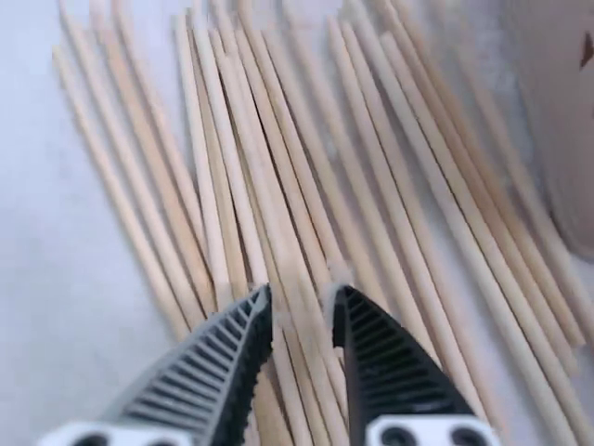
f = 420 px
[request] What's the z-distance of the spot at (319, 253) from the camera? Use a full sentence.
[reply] The camera depth at the spot at (319, 253) is 151mm.
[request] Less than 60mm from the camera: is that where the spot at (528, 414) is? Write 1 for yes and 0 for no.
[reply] 0
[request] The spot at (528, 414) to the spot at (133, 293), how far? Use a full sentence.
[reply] The Euclidean distance from the spot at (528, 414) to the spot at (133, 293) measures 140mm.
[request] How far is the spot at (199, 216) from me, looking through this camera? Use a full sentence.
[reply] From the lens, the spot at (199, 216) is about 160mm away.
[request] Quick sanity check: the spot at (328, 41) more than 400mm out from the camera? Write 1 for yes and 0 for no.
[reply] 0
